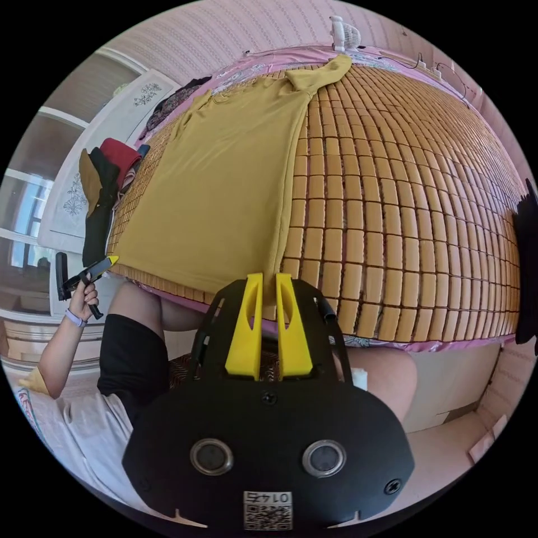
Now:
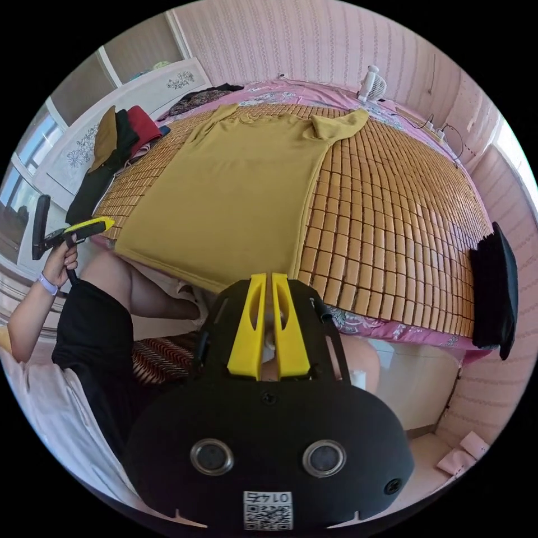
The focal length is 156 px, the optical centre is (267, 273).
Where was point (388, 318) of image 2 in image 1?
[423, 337]
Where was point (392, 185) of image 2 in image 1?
[410, 137]
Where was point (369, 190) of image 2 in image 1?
[381, 151]
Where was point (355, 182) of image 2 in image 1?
[360, 143]
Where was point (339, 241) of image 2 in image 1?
[350, 239]
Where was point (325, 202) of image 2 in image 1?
[323, 182]
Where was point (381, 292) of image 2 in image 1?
[415, 305]
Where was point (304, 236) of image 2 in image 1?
[301, 242]
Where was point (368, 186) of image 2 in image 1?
[379, 145]
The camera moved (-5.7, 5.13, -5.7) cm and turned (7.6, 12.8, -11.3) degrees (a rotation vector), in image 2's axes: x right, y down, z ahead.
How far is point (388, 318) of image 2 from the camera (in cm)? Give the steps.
Same point in image 1: (423, 337)
Lens distortion: too large to triangulate
Depth ≈ 19.3 cm
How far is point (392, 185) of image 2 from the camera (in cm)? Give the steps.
Same point in image 1: (410, 137)
Lens distortion: too large to triangulate
Depth ≈ 25.5 cm
